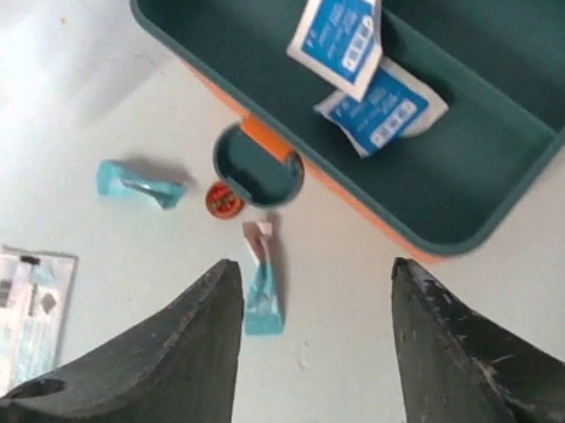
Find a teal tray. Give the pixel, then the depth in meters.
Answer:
[509,12], 0.297 meters

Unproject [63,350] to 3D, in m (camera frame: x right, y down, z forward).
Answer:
(-0.148, 0.095, 0.428)

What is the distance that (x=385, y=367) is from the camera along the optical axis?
1.261 ft

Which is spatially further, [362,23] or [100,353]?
[362,23]

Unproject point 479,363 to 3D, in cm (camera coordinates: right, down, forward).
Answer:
(2.7, 2.1, 8.2)

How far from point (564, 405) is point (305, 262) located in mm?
341

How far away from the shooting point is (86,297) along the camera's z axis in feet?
1.41

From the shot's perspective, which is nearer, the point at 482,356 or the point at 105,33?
the point at 482,356

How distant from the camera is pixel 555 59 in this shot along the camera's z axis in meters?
0.29

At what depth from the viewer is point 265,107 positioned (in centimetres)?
30.6

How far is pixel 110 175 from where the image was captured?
0.43 metres

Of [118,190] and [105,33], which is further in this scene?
[105,33]

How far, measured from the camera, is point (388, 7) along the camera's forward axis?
298 millimetres

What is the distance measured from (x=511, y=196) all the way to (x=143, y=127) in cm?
27.4

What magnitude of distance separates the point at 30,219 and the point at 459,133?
310 mm

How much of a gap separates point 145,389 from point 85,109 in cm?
41.0

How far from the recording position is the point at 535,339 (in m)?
0.37

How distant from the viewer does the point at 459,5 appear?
302mm
